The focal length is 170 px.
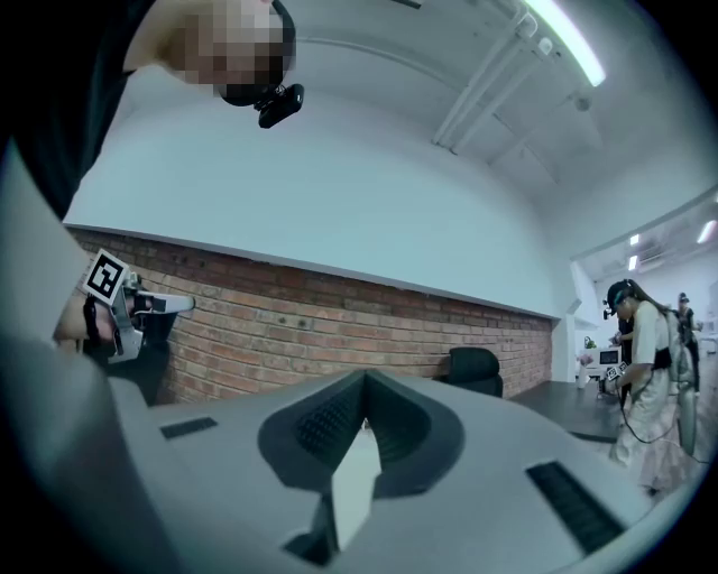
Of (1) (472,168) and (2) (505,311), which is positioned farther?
(1) (472,168)

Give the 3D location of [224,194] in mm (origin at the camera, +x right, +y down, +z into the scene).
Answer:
(-639, -411, 586)

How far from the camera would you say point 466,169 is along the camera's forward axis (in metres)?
1.207

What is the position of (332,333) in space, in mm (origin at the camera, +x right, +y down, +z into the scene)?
(-140, 215, 714)

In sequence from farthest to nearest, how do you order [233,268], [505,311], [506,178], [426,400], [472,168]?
1. [506,178]
2. [472,168]
3. [505,311]
4. [233,268]
5. [426,400]

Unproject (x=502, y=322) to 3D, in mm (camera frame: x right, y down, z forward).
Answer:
(1024, 284, 1043)

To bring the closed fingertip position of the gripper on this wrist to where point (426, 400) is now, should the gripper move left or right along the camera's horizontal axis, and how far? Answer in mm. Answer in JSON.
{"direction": "right", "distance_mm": 34}

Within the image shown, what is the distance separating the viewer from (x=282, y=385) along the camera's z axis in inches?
23.37

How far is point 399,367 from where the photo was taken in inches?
29.78

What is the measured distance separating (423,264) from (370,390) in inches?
29.34

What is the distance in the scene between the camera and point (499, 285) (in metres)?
0.920

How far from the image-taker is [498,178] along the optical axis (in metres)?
1.434

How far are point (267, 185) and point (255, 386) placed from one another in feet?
2.896

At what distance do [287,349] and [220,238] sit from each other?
1.744 ft

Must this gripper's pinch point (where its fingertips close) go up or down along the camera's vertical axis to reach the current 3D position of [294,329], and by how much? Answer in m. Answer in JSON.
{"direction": "down", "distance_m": 0.137}

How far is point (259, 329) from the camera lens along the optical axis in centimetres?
62.9

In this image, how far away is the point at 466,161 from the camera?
126.6 cm

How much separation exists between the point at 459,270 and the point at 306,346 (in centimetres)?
83.8

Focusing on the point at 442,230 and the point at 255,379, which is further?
the point at 442,230

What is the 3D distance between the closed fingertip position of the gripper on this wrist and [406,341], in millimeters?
761

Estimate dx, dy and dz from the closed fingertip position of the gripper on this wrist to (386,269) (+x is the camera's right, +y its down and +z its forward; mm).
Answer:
(98, -115, 600)

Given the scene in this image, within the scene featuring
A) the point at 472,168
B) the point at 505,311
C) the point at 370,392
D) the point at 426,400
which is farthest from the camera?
the point at 472,168

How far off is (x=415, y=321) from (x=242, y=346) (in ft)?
2.665

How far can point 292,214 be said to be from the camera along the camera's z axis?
2.140 ft

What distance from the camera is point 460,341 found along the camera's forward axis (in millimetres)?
893

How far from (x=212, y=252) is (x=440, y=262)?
1117 mm

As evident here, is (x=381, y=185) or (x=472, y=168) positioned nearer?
(x=381, y=185)
